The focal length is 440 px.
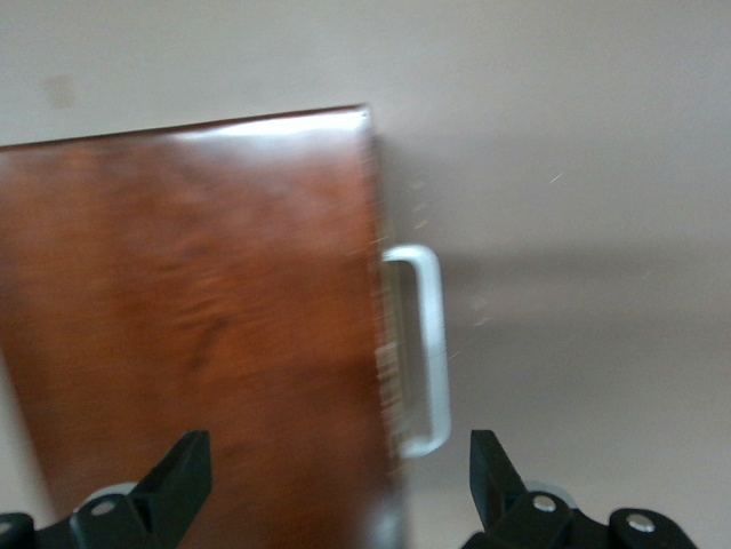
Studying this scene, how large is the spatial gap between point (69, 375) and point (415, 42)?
398 millimetres

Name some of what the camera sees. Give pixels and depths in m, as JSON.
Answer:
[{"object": "white loop handle", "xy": [420, 349], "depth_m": 0.489}]

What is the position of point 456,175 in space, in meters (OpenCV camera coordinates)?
(0.088, -0.104, 0.445)

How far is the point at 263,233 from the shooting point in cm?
26.0

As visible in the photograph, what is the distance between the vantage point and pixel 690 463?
0.508 m

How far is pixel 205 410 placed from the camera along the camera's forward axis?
289mm

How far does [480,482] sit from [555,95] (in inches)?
15.79

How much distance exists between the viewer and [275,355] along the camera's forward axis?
277 mm

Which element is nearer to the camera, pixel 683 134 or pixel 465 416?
pixel 683 134

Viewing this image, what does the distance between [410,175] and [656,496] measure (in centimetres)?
47.5

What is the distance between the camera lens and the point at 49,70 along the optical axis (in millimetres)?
440

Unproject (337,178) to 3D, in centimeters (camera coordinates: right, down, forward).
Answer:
(-1.8, -5.7, 25.1)

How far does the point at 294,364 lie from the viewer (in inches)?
10.95

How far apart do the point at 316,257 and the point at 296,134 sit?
70mm

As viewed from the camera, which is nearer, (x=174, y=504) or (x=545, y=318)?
(x=174, y=504)

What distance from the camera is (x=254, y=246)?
0.262m

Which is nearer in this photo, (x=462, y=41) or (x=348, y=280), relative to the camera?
(x=348, y=280)

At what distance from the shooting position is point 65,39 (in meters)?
0.433
